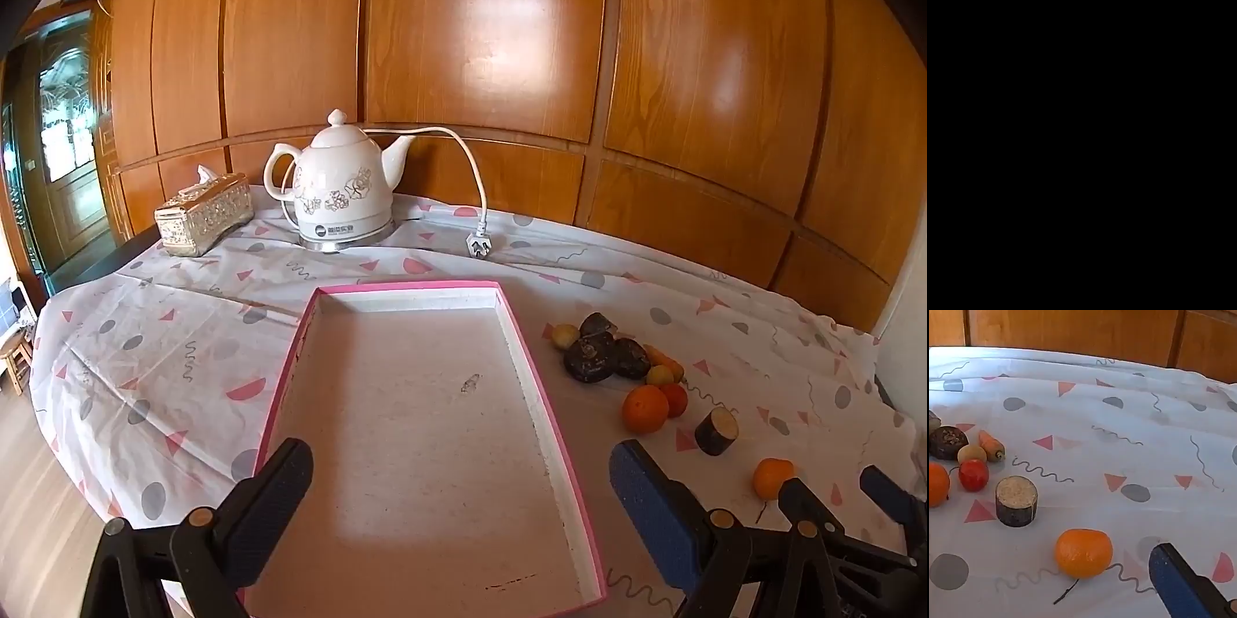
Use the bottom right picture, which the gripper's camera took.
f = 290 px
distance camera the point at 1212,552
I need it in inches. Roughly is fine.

roughly 9 in

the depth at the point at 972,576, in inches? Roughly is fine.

roughly 7 in

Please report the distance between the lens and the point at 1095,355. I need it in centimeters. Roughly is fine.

roughly 51 cm

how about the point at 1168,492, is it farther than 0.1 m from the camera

yes

